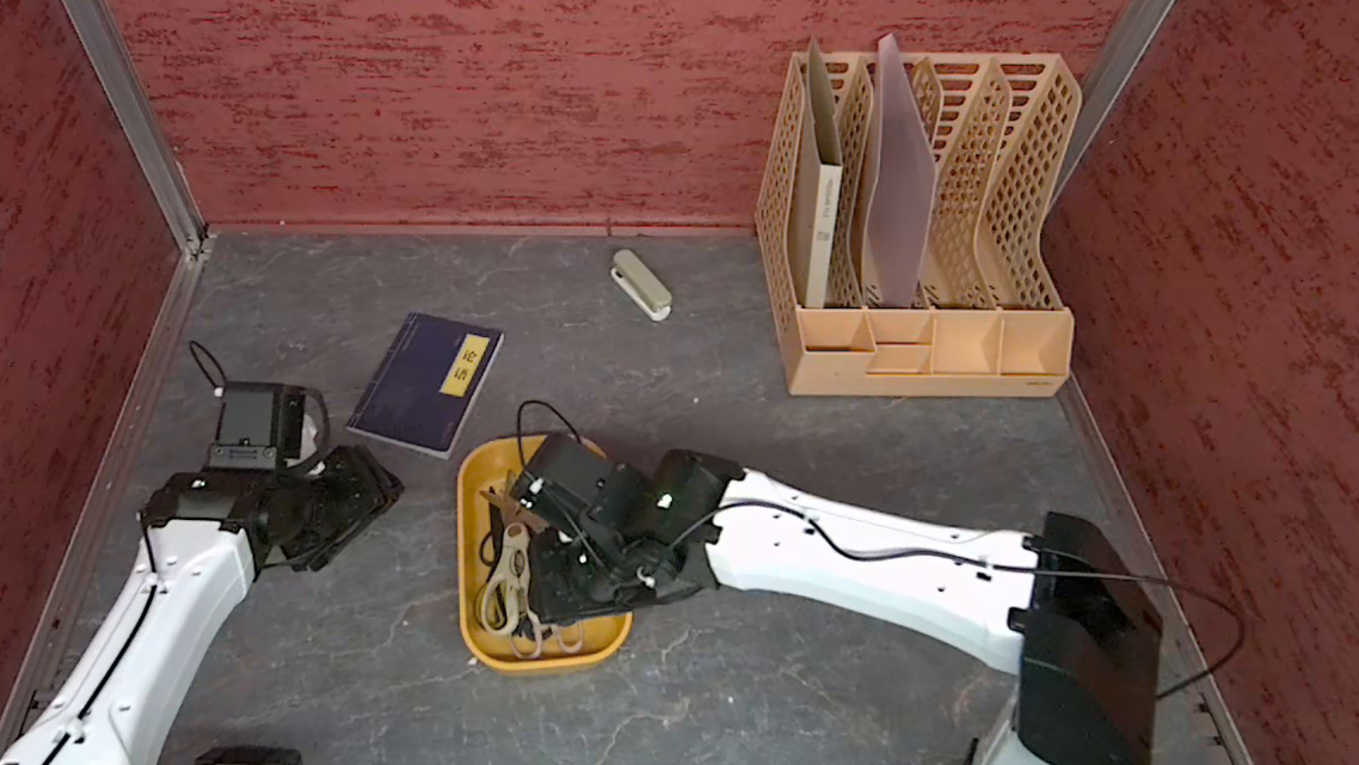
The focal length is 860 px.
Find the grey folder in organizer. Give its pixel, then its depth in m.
(902, 203), 1.076 m
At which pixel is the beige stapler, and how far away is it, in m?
(629, 273), 1.148 m
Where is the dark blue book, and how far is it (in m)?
(419, 397), 1.046 m
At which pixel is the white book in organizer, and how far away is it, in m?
(822, 164), 0.880 m
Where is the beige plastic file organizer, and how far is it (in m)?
(902, 207), 1.074 m
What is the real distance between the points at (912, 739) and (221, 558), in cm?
66.1
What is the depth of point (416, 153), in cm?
116.7
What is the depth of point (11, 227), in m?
0.87
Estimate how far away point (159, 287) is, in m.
1.20
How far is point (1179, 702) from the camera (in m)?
0.84
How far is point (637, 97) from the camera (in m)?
1.10
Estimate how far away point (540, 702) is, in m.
0.83
